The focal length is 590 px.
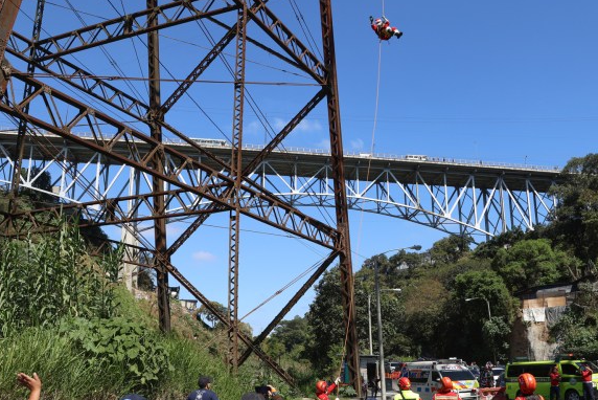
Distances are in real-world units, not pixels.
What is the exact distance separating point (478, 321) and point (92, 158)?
134 ft

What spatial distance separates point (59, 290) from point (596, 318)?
47.8 m

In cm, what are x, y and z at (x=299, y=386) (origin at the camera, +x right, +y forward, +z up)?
(3, 2241, -710)

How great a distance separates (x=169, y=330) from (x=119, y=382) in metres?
6.88

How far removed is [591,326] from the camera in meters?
48.2

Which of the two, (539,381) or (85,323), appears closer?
(85,323)

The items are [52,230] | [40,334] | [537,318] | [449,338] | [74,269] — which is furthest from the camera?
[449,338]

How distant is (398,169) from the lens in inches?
2828

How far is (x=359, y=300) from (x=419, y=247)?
33389mm

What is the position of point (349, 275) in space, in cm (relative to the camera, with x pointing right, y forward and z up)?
(192, 2213, -286)

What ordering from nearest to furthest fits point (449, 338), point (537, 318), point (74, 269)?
point (74, 269) → point (537, 318) → point (449, 338)

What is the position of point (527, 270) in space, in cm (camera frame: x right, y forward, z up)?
(2284, 5795, -706)

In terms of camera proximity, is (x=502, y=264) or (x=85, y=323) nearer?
(x=85, y=323)

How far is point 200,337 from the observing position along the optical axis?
27.1 meters

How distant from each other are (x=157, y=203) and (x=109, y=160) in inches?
1638

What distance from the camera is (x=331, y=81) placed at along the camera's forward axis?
2122 centimetres

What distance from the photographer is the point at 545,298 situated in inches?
2074

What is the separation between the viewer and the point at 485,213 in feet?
243

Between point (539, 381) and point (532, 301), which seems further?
point (532, 301)

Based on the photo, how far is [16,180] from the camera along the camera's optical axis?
18.8 meters

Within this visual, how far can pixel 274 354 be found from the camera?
160ft

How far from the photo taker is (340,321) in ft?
154

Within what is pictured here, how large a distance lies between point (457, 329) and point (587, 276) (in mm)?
15332
